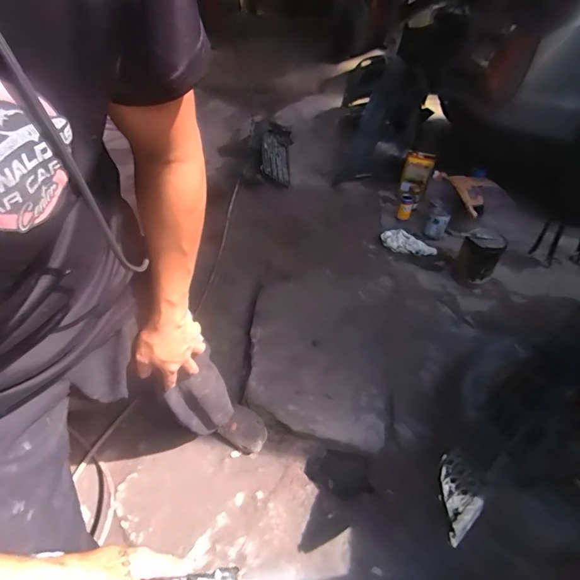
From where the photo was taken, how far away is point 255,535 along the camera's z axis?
3.076 ft

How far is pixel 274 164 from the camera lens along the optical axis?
7.288 feet

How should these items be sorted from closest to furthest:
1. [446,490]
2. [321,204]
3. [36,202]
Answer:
[36,202] → [446,490] → [321,204]

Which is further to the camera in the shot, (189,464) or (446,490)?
(189,464)

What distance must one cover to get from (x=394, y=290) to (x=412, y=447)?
26.26 inches

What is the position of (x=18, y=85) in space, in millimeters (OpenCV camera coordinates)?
(-134, -101, 177)

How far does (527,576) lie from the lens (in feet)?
2.545

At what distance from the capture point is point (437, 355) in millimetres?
1269

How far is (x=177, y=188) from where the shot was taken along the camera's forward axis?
38.2 centimetres

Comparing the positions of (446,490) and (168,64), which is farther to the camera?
(446,490)

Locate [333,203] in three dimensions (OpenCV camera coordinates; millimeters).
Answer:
(255, -505, 2078)

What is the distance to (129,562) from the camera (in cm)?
35.3

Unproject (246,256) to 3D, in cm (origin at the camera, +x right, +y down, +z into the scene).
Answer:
(-22.3, -17.4, 184.0)

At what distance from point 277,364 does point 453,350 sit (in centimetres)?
63.3

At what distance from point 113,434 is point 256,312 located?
0.650m

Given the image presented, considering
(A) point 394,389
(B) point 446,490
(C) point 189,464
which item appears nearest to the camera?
(B) point 446,490

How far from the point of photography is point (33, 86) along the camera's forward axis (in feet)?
0.594

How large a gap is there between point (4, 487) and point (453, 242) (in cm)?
178.9

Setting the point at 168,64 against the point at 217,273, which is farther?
the point at 217,273

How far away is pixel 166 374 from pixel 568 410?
1121 millimetres

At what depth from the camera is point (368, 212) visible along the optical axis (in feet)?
6.352

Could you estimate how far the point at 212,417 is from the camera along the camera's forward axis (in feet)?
2.866

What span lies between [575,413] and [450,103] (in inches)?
69.46
